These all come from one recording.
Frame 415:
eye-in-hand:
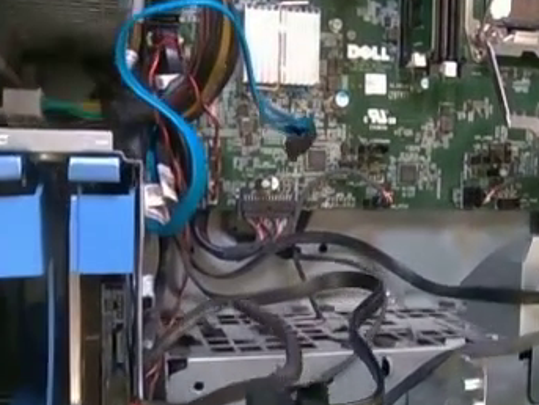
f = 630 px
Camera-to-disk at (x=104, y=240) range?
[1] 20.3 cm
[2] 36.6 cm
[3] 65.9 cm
1
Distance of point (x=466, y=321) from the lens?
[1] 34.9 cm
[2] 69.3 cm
1
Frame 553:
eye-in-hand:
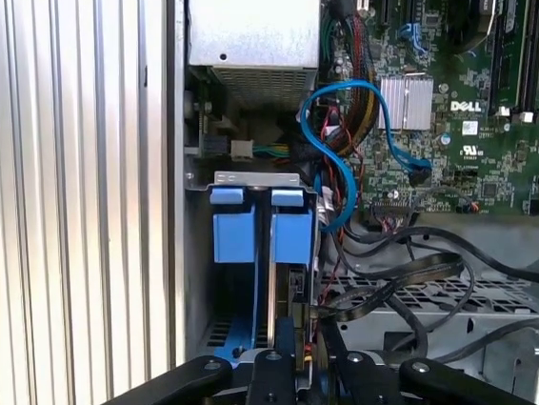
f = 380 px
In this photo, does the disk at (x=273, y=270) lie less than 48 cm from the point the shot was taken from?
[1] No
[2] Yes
2
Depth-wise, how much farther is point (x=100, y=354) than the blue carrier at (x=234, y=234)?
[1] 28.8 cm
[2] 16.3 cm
2
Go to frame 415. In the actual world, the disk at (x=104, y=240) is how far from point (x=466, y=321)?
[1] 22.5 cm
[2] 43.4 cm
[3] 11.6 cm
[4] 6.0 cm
1
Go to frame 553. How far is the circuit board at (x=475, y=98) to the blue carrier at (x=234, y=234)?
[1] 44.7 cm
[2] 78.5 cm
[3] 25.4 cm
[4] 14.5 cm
3
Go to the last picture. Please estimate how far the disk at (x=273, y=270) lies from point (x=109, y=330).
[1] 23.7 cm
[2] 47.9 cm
1
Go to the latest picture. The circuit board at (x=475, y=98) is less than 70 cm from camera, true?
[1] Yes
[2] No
1
